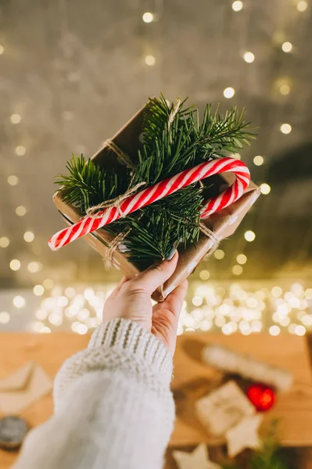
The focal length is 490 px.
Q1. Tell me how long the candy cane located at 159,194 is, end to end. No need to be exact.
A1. 18 cm

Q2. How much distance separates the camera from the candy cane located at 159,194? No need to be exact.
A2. 41 cm

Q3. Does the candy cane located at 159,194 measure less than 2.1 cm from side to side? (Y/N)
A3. N

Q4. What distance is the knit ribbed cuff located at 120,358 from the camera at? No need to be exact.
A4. 37 cm

